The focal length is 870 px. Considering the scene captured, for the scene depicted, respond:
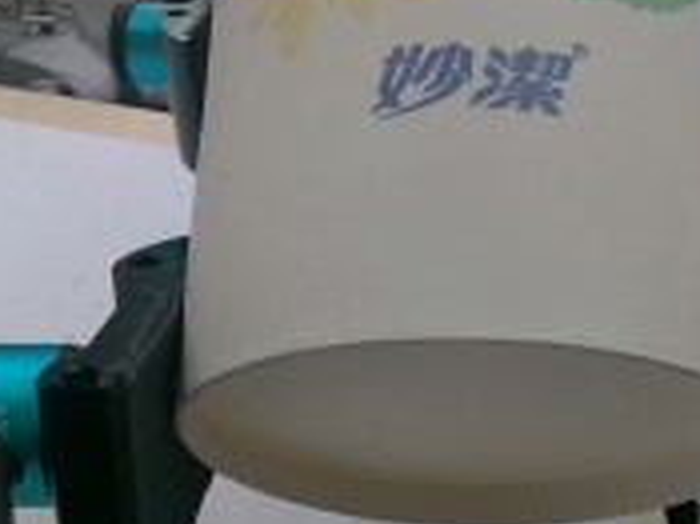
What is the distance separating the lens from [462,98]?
67 millimetres

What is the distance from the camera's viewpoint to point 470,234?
0.212ft

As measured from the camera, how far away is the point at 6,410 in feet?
0.276

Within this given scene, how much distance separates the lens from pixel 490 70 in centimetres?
6.7

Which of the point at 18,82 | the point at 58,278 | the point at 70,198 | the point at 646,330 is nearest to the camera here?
the point at 646,330

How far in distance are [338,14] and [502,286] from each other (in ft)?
0.086

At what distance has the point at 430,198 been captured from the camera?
65 mm

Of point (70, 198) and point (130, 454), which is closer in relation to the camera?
point (130, 454)

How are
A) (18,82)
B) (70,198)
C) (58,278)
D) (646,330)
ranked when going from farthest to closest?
(18,82) → (70,198) → (58,278) → (646,330)

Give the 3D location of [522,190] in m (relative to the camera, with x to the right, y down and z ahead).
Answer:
(0.013, -0.005, 0.065)

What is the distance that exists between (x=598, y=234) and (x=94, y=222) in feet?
1.375

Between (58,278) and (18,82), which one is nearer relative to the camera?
(58,278)

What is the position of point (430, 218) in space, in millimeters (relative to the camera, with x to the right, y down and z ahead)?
(6, -3, 65)

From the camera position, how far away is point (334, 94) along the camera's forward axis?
7.0 centimetres

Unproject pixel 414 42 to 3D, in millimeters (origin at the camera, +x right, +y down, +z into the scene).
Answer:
(5, -17, 68)

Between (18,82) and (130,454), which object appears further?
(18,82)

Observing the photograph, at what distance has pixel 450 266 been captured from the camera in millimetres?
65

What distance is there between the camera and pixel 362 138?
0.068m

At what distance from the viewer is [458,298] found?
64mm

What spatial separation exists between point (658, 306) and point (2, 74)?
212.2 cm

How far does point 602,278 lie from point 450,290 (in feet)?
0.038

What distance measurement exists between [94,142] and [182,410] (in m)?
0.504
